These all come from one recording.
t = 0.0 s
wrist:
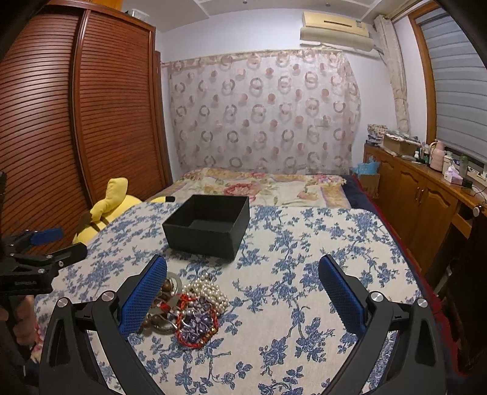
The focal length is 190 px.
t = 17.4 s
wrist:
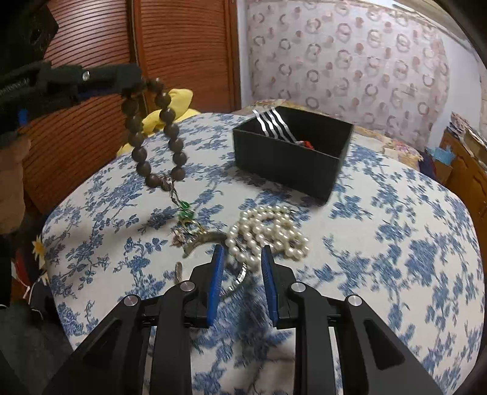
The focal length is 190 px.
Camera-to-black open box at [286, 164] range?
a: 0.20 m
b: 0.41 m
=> a
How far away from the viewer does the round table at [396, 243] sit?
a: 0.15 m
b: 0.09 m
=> a
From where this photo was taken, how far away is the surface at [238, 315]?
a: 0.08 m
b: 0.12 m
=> b
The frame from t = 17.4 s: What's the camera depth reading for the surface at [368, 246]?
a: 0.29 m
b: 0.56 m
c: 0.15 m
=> c
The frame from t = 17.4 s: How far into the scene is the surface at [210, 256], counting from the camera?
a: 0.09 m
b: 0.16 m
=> b
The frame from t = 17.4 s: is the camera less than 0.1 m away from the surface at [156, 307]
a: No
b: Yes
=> b
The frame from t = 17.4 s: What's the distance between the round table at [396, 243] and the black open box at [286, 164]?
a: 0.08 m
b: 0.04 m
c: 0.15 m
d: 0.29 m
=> c
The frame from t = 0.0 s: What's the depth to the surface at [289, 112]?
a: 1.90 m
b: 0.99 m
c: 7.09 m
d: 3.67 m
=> a
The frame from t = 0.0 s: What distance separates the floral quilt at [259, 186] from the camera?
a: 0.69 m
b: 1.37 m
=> b
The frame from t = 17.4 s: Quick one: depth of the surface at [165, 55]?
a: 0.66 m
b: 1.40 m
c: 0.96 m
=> a
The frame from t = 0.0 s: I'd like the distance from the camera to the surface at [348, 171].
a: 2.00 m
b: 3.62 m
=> a
